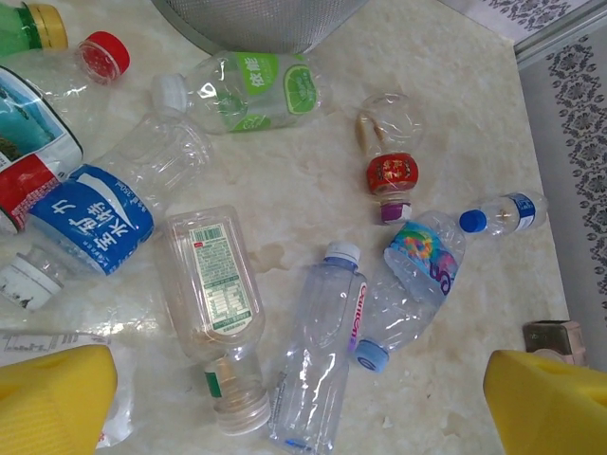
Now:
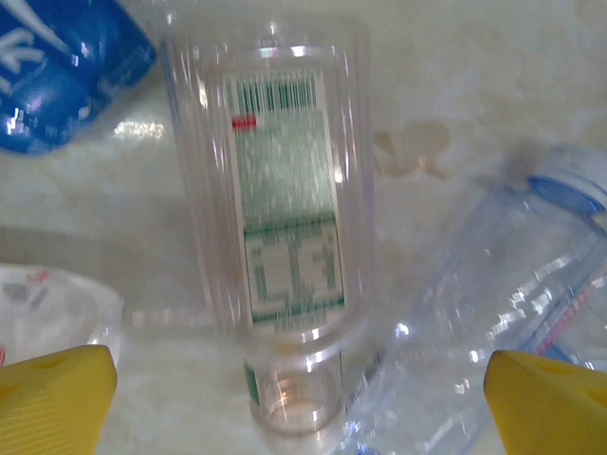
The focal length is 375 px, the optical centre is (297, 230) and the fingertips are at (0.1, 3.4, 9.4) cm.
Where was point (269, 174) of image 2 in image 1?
[210, 263]
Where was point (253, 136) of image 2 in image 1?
[202, 249]
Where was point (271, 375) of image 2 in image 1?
[224, 367]
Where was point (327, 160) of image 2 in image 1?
[231, 255]
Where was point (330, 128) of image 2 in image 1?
[229, 243]
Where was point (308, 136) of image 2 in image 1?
[222, 247]
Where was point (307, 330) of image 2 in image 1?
[237, 330]
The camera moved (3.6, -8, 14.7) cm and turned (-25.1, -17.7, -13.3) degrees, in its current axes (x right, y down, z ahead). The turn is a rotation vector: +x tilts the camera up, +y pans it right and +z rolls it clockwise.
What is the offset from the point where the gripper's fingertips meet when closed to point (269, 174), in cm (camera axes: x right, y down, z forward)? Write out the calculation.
Same point in image 1: (210, 263)
Lens distortion: small
With the camera's turn undone = (210, 263) rotated by (25.1, 17.7, 13.3) degrees = (341, 86)
Shift in y = 86 − 174 = -88 px
Pixels from centre = 86 − 230 = -144 px
Depth = (focal length × move down − pixels from centre × move ahead) ÷ shift = (375 × (-8) − (-144) × 14.7) ÷ (-88) = (-3000 − (-2116.8)) ÷ (-88) = -883.2 ÷ (-88) = 10.0 cm
Right of the camera = (x − centre x) × depth ÷ focal length = (269 − 297) × 10.0 ÷ 375 = -0.7 cm
Down from the camera = (y − centre y) × depth ÷ focal length = (174 − 230) × 10.0 ÷ 375 = -1.5 cm
From the fingertips = (right, down, depth) − fingertips = (-0.7, -1.5, 10.0) − (0.1, 3.4, 9.4) = (-0.8, -4.9, 0.6) cm
If I closed now, would that point be between the fingertips? no
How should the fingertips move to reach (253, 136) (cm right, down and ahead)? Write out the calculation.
Same point in image 1: (202, 249)
Lens distortion: small
With the camera's turn undone = (202, 249) rotated by (25.1, 17.7, 13.3) degrees = (336, 69)
Shift in x = 336 − 253 = 83 px
Pixels from centre = 336 − 297 = 39 px
Depth = (focal length × move right − pixels from centre × move ahead) ÷ shift = (375 × 3.6 − 39 × 14.7) ÷ 83 = (1350 − 573.3) ÷ 83 = 776.7 ÷ 83 = 9.4 cm
Right of the camera = (x − centre x) × depth ÷ focal length = (253 − 297) × 9.4 ÷ 375 = -1.1 cm
Down from the camera = (y − centre y) × depth ÷ focal length = (136 − 230) × 9.4 ÷ 375 = -2.4 cm
From the fingertips = (right, down, depth) − fingertips = (-1.1, -2.4, 9.4) − (0.1, 3.4, 9.4) = (-1.2, -5.8, 0.0) cm
If I closed now, would that point be between the fingertips? no
